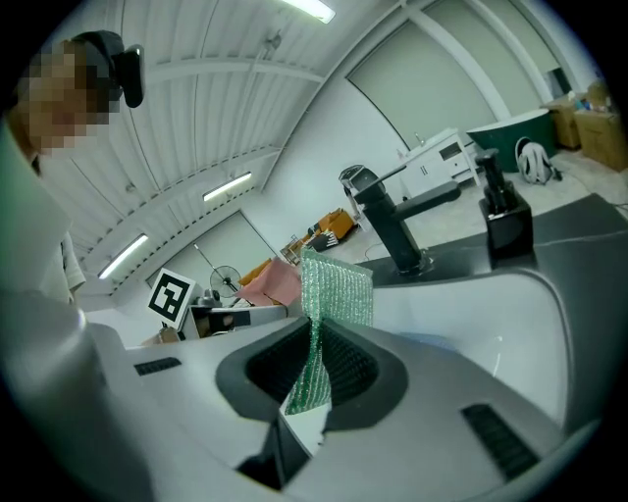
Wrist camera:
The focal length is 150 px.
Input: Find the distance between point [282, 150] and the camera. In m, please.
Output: Looks like 3.164 m.
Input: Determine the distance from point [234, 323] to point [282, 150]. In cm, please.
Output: I'd say 395.5 cm.
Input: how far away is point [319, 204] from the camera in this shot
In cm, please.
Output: It's about 362.2 cm away.
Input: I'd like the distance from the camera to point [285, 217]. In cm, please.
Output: 462.2 cm.
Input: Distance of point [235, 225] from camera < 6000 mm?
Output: Yes
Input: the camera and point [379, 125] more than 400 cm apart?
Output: No
